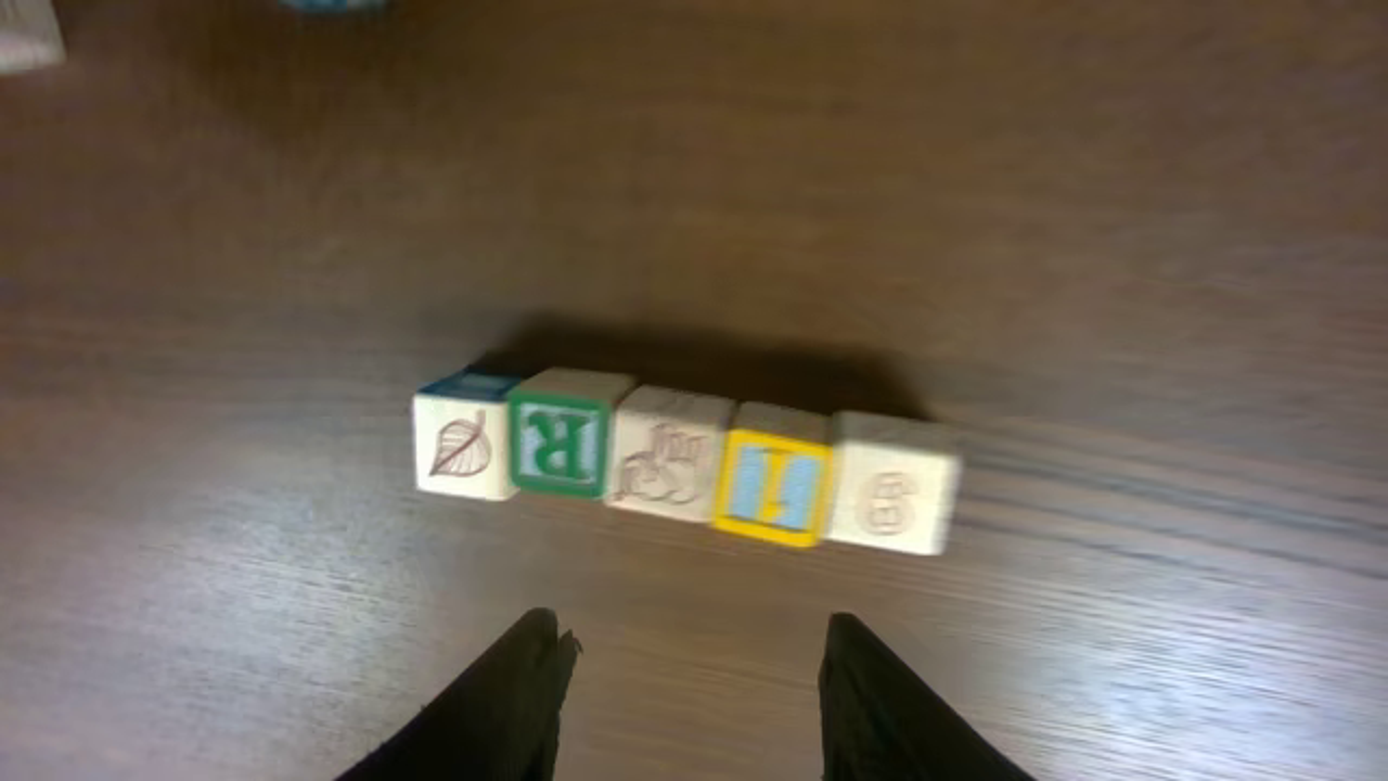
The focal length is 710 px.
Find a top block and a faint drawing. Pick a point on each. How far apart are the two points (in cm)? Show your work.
Top block: at (560, 402), depth ≈ 19.9 cm
Faint drawing: at (465, 447), depth ≈ 20.6 cm
Offset in the image plane ≈ 3.2 cm
Depth offset = 20.6 − 19.9 = 0.7 cm
Total distance = √(offset in the image plane² + depth offset²) = √(3.2² + 0.7²) = 3.3 cm
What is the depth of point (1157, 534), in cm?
20.6
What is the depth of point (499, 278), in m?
0.225
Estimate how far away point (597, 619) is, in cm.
24.8
